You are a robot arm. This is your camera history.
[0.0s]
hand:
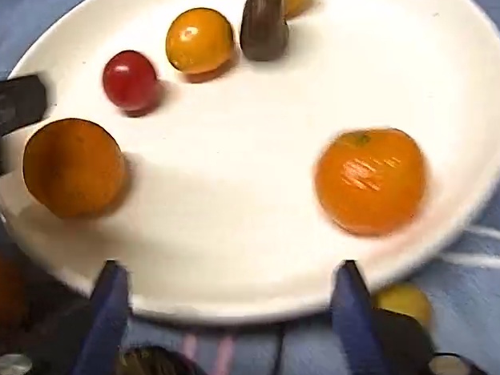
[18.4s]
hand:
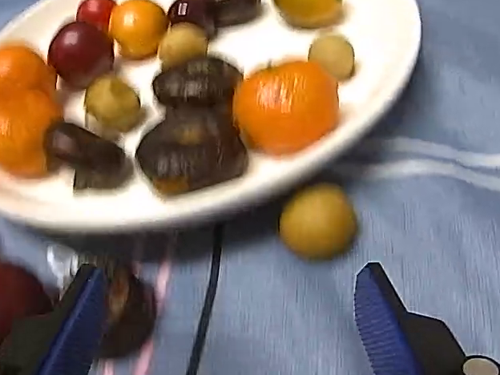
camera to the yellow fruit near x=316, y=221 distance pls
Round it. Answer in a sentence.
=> Along the camera's viewing axis, the yellow fruit near x=316, y=221 is 7 in out.
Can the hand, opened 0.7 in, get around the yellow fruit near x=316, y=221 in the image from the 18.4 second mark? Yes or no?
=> no
